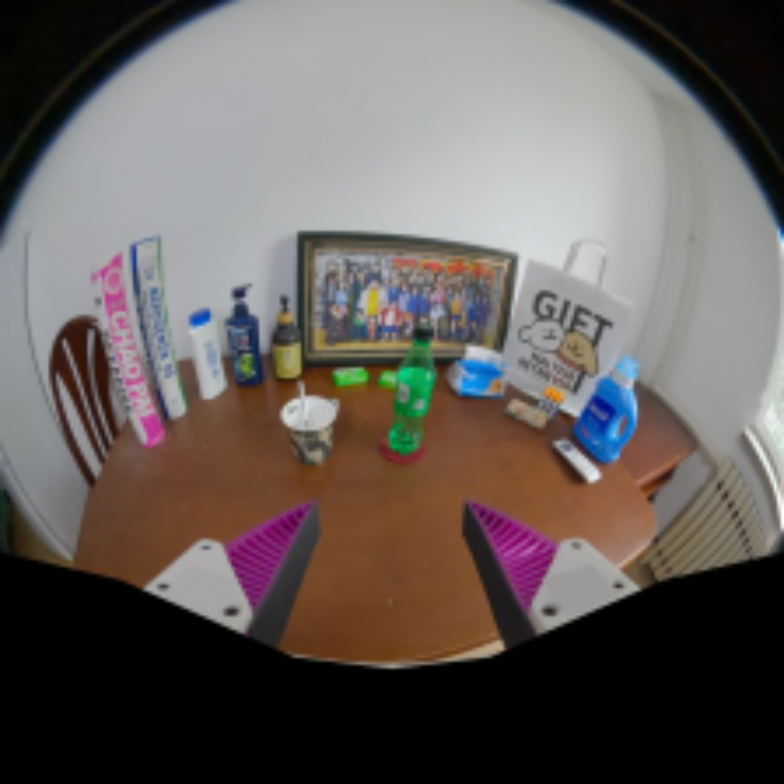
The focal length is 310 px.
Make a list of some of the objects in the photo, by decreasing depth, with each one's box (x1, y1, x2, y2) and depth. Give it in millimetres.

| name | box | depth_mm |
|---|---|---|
| framed group photo | [298, 231, 518, 364] | 766 |
| blue wipes package | [448, 346, 504, 399] | 749 |
| white gift bag | [504, 238, 634, 416] | 674 |
| brown pump bottle | [273, 298, 301, 378] | 671 |
| white remote control | [553, 438, 602, 483] | 616 |
| dark blue pump bottle | [224, 284, 262, 385] | 614 |
| white shampoo bottle | [189, 308, 228, 399] | 599 |
| blue detergent bottle | [574, 357, 637, 462] | 572 |
| patterned cup | [280, 396, 340, 466] | 548 |
| green soda bottle | [388, 326, 438, 455] | 478 |

